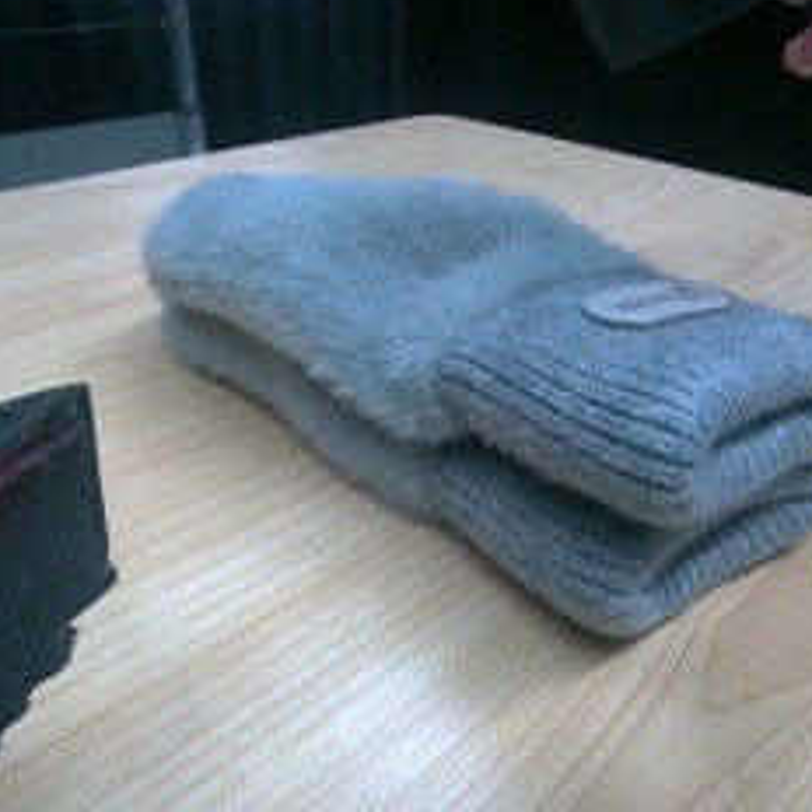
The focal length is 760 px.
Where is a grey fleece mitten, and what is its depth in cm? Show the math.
Position in the image: (418, 281)
Edge pixels: (182, 196), (799, 464)
Size in pixels = √((799 - 182)² + (464 - 196)²) = 673 px
Physical size ≈ 19.1 cm
Distance from the camera = focal length × physical size / size in pixels = 760 × 19.1 / 673 = 21.6 cm
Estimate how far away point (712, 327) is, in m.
0.16
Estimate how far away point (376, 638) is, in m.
0.17
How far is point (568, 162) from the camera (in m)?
0.52
